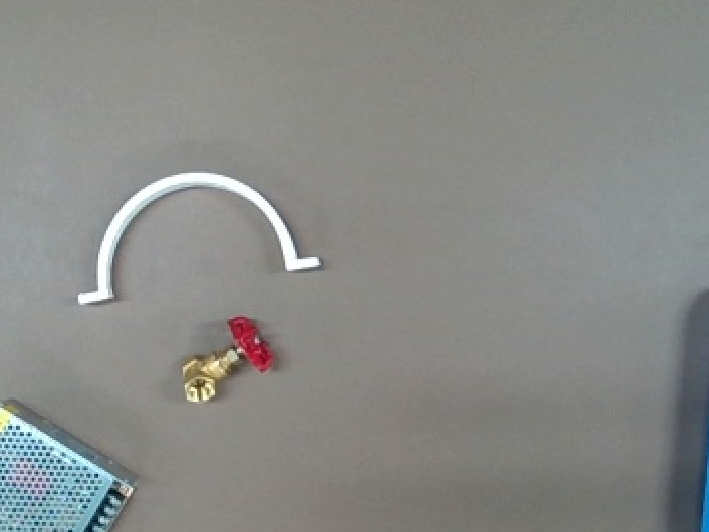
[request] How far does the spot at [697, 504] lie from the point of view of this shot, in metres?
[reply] 0.683 metres.
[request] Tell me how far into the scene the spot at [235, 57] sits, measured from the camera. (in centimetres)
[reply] That's 66.1 centimetres.
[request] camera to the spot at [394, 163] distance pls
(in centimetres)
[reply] Roughly 67.1 centimetres.
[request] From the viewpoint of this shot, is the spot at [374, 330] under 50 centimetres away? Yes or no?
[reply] no
